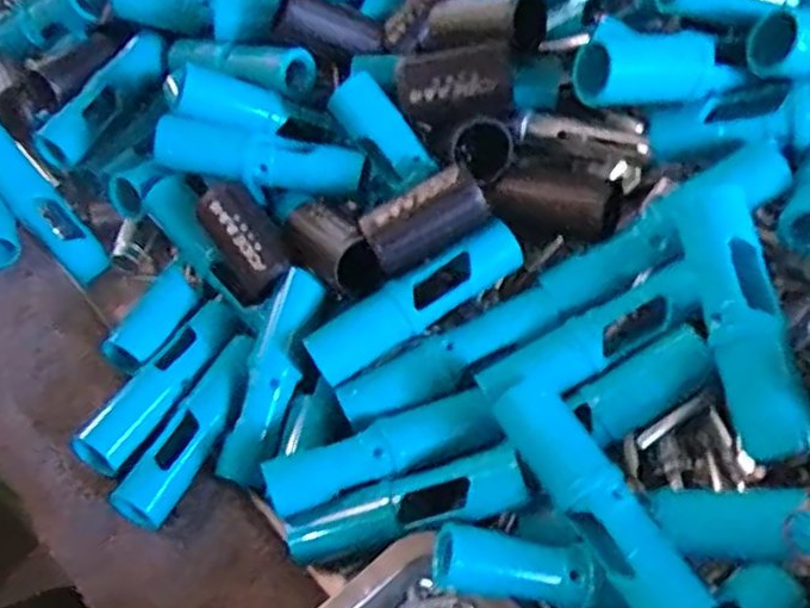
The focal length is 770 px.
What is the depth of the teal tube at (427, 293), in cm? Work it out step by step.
Opposite edges: (314, 364), (514, 235)
Physical size ≈ 12.4 cm
Size in pixels = √((514 - 314)² + (364 - 235)²) = 238 px
Depth = focal length × physical size / size in pixels = 770 × 12.4 / 238 = 40.1 cm
